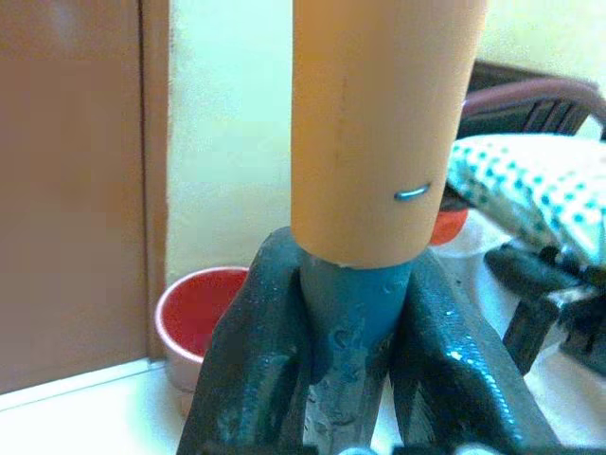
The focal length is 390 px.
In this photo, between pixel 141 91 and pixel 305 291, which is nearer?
pixel 305 291

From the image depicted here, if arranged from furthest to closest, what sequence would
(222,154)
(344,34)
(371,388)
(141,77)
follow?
1. (222,154)
2. (141,77)
3. (371,388)
4. (344,34)

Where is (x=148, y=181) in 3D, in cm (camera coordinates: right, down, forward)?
(-27.1, -7.7, 66.0)

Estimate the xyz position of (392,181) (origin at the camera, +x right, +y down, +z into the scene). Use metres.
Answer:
(0.013, -0.007, 0.056)

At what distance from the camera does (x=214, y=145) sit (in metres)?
0.741

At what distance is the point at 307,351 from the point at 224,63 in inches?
26.45

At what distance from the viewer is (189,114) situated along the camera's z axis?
68.1cm

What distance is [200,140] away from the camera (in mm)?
721

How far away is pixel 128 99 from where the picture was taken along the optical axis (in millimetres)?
596

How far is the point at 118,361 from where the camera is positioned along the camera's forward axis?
2.829ft

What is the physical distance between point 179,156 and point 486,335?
2.383ft

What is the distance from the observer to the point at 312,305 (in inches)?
2.63

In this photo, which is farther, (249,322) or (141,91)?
(141,91)

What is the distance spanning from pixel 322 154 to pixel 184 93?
67.2 cm

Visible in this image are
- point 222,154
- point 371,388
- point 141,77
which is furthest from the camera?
point 222,154

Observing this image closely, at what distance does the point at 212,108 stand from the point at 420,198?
2.277ft

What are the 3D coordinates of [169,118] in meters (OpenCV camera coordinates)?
(-0.238, -0.188, 0.668)

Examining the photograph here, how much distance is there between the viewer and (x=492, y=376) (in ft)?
0.186

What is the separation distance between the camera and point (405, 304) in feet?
0.221

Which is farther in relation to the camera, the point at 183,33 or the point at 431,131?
the point at 183,33

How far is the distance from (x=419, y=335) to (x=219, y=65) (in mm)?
679

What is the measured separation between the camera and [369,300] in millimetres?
62

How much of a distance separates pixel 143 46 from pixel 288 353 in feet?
2.073
